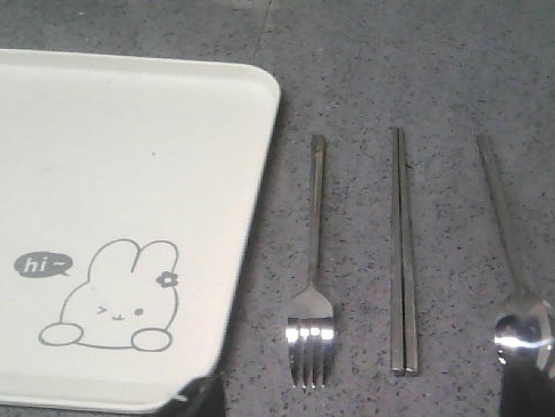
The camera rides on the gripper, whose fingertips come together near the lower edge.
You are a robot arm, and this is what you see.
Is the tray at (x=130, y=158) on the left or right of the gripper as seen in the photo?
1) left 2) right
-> 1)
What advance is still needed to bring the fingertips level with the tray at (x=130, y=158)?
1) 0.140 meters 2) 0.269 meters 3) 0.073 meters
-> 2)
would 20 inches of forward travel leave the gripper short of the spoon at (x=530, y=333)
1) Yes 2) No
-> 2)
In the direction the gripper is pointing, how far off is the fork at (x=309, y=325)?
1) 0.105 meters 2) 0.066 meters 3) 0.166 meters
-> 3)
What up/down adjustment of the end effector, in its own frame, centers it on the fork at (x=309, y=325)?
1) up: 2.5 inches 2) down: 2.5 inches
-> 2)
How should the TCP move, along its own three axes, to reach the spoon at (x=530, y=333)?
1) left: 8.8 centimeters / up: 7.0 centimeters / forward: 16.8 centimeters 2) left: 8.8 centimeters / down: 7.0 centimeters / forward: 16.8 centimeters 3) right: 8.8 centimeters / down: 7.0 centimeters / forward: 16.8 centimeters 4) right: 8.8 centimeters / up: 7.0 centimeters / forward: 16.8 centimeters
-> 3)
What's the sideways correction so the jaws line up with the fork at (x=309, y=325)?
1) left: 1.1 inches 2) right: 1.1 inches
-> 1)
